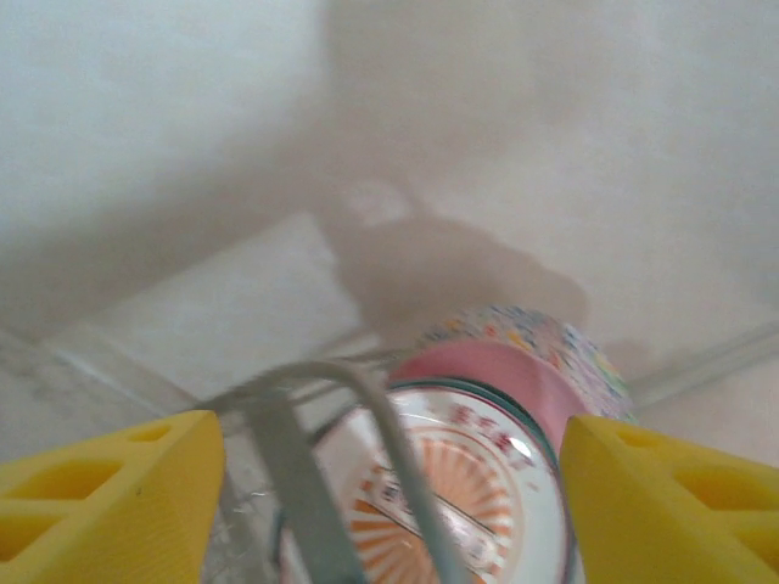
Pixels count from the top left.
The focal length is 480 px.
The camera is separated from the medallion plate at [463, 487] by 29.2 cm.
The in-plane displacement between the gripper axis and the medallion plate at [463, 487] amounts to 4.3 cm right and 17.7 cm down.
